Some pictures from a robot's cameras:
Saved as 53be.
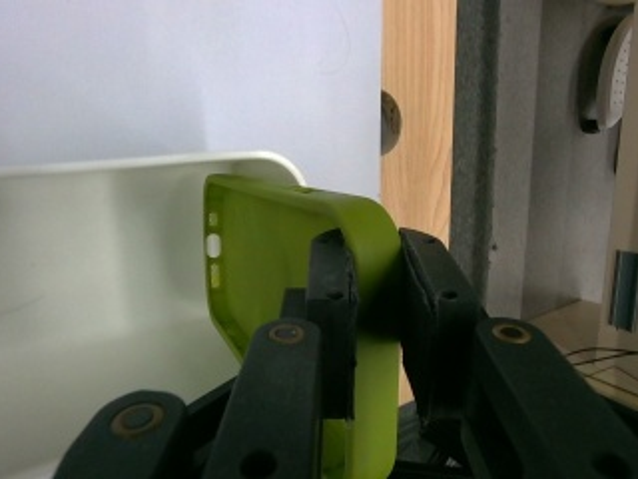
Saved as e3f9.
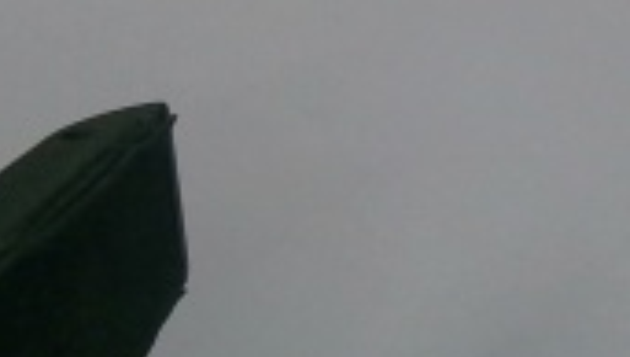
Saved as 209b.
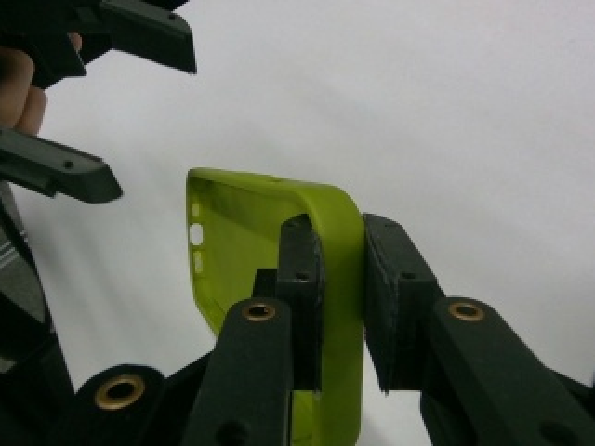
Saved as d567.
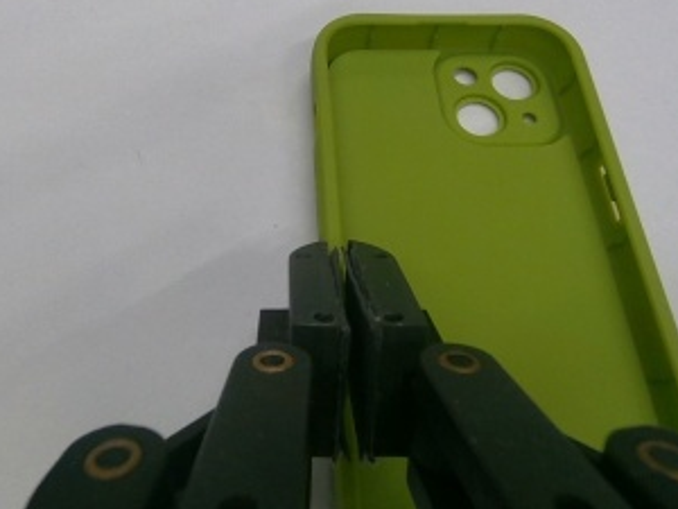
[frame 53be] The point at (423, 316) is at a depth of 8 cm.
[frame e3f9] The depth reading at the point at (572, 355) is 19 cm.
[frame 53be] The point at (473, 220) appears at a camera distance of 134 cm.
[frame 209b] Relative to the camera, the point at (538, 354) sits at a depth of 20 cm.
